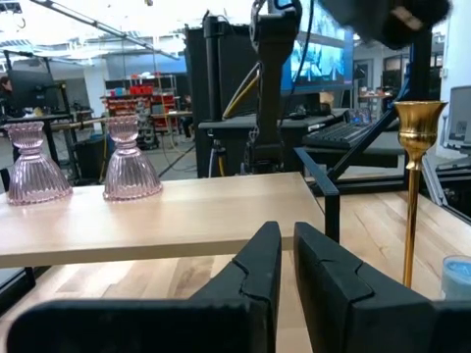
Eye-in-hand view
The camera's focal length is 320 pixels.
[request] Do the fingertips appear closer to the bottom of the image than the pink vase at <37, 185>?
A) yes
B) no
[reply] A
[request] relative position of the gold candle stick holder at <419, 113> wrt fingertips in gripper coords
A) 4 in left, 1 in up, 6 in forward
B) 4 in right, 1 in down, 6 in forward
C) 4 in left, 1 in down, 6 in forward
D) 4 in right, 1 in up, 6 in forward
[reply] D
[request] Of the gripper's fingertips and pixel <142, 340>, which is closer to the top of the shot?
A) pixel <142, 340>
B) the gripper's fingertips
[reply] B
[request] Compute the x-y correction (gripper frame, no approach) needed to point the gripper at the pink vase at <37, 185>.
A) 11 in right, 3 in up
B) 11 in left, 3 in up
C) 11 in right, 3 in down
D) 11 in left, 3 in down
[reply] D
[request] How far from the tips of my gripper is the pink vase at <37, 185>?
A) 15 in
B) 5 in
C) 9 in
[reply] A
